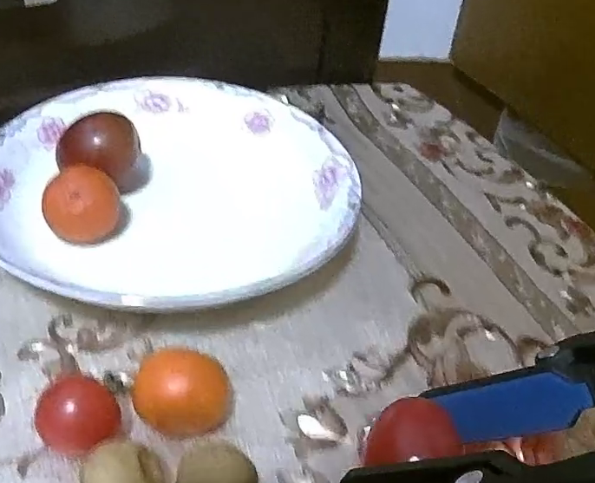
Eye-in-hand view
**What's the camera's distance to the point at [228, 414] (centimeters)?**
The estimated depth of the point at [228, 414] from the camera is 22.9 centimeters.

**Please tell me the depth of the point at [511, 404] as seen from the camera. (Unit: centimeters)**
Relative to the camera, the point at [511, 404] sits at a depth of 17.0 centimeters.

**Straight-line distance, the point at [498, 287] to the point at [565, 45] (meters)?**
The segment joining the point at [498, 287] and the point at [565, 45] has a length of 0.649 meters.

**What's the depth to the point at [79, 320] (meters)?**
In camera coordinates, the point at [79, 320] has a depth of 0.253 meters.

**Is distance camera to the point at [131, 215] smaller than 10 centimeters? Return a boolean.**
False

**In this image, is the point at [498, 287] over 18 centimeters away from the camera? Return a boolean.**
True

